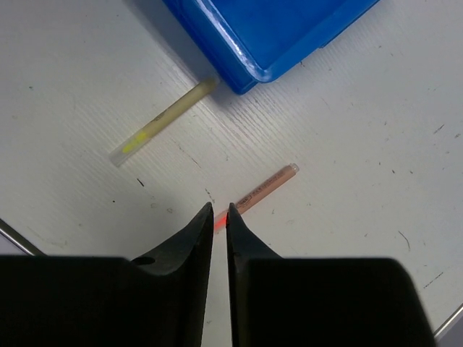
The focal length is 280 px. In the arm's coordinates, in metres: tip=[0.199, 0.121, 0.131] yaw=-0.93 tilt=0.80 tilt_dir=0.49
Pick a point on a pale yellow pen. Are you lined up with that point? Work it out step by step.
Pale yellow pen: pixel (205, 88)
Where the gripper would land if lowered vertically: (205, 182)
Gap right in the picture ≈ -0.001 m
Gap up in the picture ≈ 0.086 m
Picture right, in the arm's axes = (cos(yaw), sin(yaw)) = (cos(-0.93), sin(-0.93)) = (0.598, -0.802)
Picture up, in the arm's axes = (-sin(yaw), cos(yaw)) = (0.802, 0.598)
Move = gap right * picture right + gap up * picture up = -0.001 * (0.598, -0.802) + 0.086 * (0.802, 0.598) = (0.068, 0.052) m
Goal = tip + move = (0.199, 0.121) + (0.068, 0.052) = (0.267, 0.173) m
Distance to move = sqrt(0.068^2 + 0.052^2) = 0.086 m
Lined up (within 0.02 m)? 0.086 >= 0.02, so no
